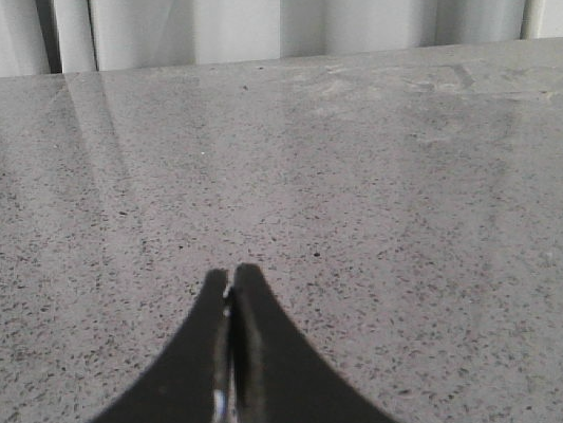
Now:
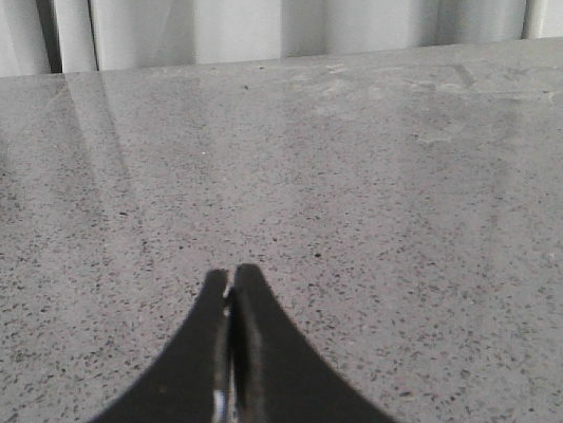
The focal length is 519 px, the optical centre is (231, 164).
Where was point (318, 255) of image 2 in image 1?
[317, 254]
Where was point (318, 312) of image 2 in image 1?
[317, 311]
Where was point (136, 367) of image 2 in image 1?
[136, 366]
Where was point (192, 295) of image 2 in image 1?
[192, 294]
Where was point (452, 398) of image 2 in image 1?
[450, 396]
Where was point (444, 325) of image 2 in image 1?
[442, 324]
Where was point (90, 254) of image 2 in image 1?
[90, 253]
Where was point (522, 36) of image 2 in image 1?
[520, 36]
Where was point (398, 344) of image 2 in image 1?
[397, 342]
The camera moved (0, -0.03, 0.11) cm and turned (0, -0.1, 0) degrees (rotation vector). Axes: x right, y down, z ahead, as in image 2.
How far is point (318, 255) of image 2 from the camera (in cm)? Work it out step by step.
Match in image 1: (317, 254)
Lens distortion: small
With the camera's turn undone = (317, 254) rotated by (0, 0.1, 0) degrees = (318, 254)
Shift in y = 254 − 255 = -1 px, too small to triangulate
Depth by eye ≈ 27.3 cm
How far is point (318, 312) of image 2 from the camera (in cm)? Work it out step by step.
Match in image 1: (317, 311)
Lens distortion: small
With the camera's turn undone = (317, 311) rotated by (0, 0.1, 0) degrees = (318, 311)
Shift in y = 311 − 312 = -1 px, too small to triangulate
Depth by eye ≈ 23.4 cm
